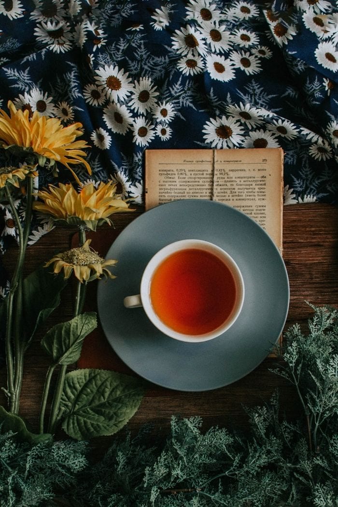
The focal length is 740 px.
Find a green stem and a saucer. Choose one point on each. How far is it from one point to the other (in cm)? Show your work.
Green stem: at (18, 305), depth ~ 67.3 cm
Saucer: at (214, 351), depth ~ 66.5 cm
Gap in the image plane ~ 18.3 cm
Depth gap = 67.3 - 66.5 = 0.8 cm
Straight-line distance = sqrt(gap in the image plane**2 + depth gap**2) = sqrt(18.3**2 + 0.8**2) = 18.3 cm
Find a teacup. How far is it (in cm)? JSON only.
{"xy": [190, 291], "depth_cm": 67.0}
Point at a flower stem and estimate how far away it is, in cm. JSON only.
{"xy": [63, 367], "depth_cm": 66.6}
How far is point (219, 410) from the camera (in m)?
0.684
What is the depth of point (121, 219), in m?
0.707
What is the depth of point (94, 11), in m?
0.706
